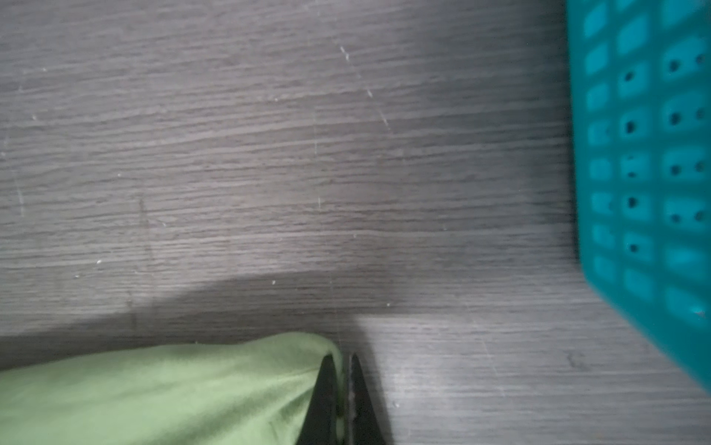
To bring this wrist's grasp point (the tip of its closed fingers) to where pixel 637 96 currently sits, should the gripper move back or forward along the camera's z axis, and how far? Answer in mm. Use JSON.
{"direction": "back", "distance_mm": 26}

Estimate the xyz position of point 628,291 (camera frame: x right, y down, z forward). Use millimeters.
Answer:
(91, 20, 79)

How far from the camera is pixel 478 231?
0.106 meters

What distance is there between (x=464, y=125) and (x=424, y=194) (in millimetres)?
30

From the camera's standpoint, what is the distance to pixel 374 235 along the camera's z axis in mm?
109

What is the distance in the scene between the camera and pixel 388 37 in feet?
0.328

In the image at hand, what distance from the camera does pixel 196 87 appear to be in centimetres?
10.7

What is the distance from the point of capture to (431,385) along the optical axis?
11.6 centimetres

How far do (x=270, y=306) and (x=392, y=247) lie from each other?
6.2cm

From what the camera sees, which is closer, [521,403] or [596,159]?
[596,159]

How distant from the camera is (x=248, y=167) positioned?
0.358 feet

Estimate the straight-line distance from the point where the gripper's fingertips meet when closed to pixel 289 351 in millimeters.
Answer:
27

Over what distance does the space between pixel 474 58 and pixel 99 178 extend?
17.1 centimetres

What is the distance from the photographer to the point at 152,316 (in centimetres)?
12.0

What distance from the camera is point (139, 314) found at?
0.397 ft

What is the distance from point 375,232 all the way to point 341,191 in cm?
2.2

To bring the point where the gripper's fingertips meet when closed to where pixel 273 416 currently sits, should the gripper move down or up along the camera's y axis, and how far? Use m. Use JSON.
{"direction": "down", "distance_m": 0.031}

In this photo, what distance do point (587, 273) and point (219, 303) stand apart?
0.156 meters

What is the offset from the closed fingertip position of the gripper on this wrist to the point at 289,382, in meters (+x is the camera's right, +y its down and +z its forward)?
(-0.023, 0.015, 0.015)

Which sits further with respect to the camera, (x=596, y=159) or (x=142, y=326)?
(x=142, y=326)

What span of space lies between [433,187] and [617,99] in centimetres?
5.8

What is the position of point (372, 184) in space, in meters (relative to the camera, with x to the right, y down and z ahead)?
(0.012, -0.015, 0.107)

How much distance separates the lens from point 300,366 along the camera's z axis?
108 millimetres

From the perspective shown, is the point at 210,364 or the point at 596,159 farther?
the point at 210,364

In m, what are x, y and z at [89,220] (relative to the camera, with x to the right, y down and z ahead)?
(-0.121, -0.001, 0.117)
